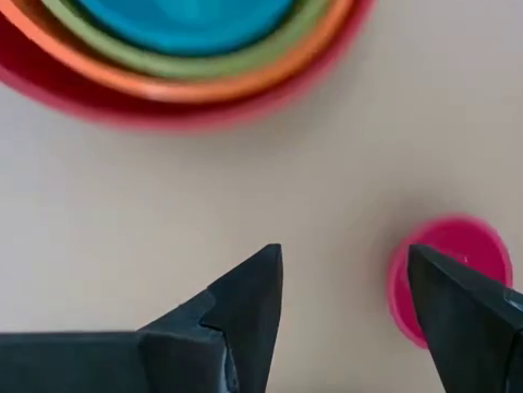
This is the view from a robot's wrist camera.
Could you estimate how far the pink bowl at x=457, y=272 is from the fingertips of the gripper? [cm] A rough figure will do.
roughly 4cm
